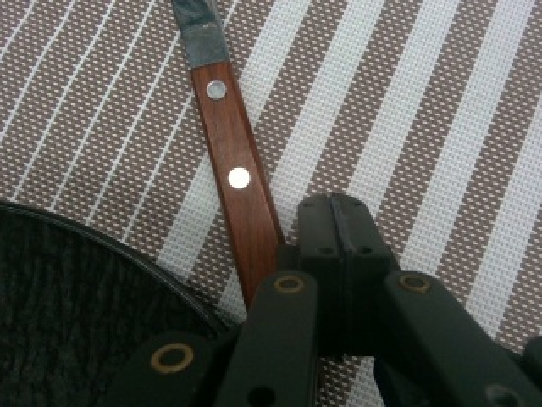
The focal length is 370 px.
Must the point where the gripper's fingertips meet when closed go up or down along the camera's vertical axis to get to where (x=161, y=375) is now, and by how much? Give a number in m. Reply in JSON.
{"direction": "down", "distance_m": 0.016}

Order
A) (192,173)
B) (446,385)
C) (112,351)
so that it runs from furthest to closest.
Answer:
1. (192,173)
2. (112,351)
3. (446,385)

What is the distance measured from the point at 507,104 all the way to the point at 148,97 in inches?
4.50

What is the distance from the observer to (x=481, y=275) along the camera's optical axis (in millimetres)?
106

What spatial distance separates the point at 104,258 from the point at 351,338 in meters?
0.061

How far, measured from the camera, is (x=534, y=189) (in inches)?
4.23

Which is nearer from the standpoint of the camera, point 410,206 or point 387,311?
point 387,311

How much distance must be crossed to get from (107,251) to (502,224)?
11.1 centimetres

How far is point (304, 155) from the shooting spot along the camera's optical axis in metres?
0.114

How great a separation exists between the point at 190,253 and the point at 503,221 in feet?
0.314

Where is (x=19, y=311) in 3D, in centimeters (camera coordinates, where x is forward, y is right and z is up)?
(9.8, -6.4, -2.8)

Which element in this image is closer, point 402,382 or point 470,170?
point 402,382

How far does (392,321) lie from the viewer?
0.065 meters

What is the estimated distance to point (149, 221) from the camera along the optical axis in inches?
4.54

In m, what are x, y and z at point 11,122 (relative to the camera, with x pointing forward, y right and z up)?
(0.123, -0.083, 0.026)

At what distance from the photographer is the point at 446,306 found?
0.202 feet

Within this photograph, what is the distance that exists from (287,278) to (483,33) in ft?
0.347

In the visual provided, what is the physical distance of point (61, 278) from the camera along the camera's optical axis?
0.095 meters

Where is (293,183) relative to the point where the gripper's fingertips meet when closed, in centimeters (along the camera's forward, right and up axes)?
(0.2, -0.9, 1.4)

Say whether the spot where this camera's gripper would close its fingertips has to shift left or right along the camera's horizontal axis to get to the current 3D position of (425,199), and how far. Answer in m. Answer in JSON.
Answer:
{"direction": "right", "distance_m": 0.031}

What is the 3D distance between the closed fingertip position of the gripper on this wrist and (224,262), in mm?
31

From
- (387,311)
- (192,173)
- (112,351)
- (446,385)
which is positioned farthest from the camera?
(192,173)

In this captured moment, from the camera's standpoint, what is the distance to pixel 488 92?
0.368 ft

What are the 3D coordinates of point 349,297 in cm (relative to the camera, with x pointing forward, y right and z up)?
(7.4, 1.6, -1.9)

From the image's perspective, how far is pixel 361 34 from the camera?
118 millimetres

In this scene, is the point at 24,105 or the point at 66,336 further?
the point at 24,105
